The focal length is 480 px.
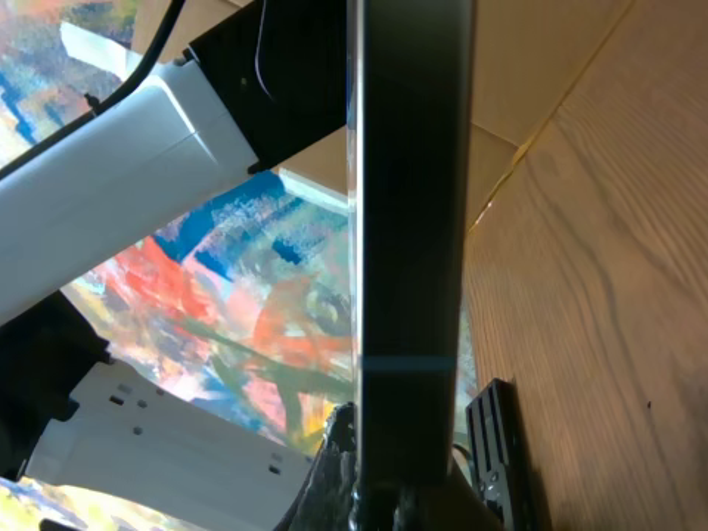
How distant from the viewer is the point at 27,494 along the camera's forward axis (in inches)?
54.35

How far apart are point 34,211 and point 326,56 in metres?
0.150

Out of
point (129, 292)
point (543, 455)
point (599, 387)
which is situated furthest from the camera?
point (129, 292)

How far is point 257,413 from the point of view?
44.42 inches

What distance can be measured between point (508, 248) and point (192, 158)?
0.505 meters

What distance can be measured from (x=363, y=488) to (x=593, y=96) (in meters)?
0.641

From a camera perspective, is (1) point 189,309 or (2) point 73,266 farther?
(1) point 189,309

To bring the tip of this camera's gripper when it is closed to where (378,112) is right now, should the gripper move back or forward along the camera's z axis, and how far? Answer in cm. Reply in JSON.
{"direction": "back", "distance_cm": 4.9}

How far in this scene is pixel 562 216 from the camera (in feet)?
1.764

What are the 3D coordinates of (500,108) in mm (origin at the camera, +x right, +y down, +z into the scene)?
(214, -228, 687)

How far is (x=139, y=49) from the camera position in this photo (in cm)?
72.7

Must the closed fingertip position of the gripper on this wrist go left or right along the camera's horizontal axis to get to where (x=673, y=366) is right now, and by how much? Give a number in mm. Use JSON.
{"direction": "right", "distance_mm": 218}

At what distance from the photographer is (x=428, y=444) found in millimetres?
59

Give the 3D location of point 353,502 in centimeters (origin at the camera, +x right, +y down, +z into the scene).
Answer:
(0.0, 3.1, 6.3)

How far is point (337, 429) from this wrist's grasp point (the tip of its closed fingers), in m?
0.015

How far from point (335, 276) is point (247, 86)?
0.714 metres

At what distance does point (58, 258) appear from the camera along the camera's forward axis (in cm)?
23.6

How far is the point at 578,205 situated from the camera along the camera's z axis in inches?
20.21

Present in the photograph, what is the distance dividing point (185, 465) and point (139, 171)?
0.177m

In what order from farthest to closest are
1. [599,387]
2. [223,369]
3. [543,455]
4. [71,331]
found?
[223,369]
[543,455]
[599,387]
[71,331]

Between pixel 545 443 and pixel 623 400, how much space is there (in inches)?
3.53

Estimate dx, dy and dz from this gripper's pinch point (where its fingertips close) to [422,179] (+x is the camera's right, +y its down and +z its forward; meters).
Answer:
(0.004, -0.043, -0.047)

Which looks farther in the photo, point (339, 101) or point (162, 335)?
point (162, 335)

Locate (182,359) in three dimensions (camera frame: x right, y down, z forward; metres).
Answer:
(-0.378, 0.207, 1.066)

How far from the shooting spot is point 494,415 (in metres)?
0.472

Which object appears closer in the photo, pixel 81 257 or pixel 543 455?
pixel 81 257

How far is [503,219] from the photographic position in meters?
0.687
